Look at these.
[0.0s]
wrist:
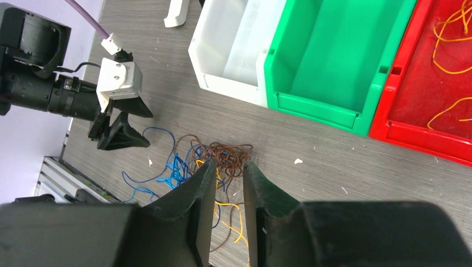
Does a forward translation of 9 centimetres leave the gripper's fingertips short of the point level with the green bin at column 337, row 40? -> Yes
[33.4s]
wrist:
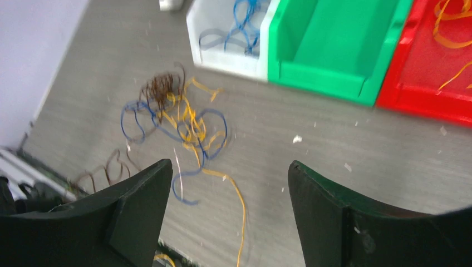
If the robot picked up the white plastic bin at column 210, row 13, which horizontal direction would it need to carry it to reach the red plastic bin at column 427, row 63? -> Right
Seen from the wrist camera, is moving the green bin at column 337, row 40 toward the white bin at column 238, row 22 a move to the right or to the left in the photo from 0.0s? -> Left
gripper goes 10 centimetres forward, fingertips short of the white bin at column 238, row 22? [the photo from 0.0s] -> Yes
